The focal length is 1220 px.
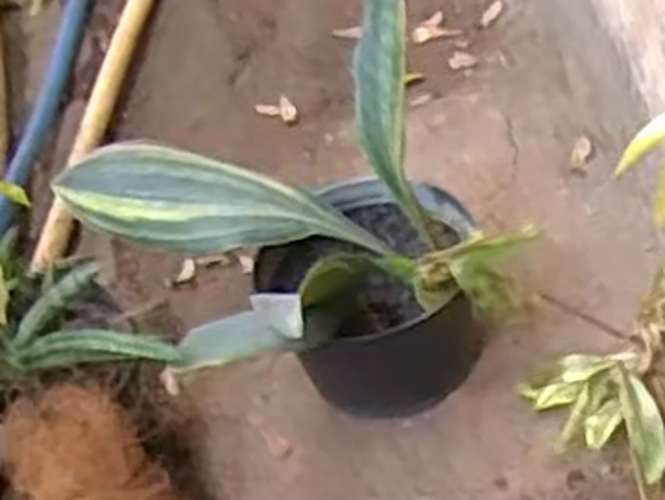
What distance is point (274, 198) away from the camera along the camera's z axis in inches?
29.73

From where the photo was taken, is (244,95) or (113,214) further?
(244,95)

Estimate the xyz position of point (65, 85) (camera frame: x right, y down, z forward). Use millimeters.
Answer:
(-252, -155, 1171)

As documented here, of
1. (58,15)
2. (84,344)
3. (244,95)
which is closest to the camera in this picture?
(84,344)

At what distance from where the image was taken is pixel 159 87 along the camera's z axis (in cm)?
114.5

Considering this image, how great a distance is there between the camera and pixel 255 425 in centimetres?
83.6

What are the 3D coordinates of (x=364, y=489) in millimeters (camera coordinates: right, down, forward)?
(21, 157, 792)

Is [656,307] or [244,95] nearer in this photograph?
[656,307]

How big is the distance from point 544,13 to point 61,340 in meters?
0.56

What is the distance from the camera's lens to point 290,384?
86.2cm

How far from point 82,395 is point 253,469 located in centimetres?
14.7

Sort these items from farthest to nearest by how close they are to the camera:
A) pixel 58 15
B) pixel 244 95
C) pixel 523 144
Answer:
pixel 58 15, pixel 244 95, pixel 523 144

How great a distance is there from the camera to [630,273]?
866 millimetres

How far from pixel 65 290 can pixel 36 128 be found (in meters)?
0.39

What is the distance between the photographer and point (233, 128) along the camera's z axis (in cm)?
108.6

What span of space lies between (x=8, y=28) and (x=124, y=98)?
0.18 m

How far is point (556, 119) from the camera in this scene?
39.93 inches

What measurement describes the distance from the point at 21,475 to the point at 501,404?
1.029 feet

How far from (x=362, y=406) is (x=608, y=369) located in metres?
0.16

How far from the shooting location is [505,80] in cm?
107.1

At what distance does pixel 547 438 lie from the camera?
79.0 centimetres

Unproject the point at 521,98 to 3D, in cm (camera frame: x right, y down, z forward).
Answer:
(16.2, -12.9, 104.5)
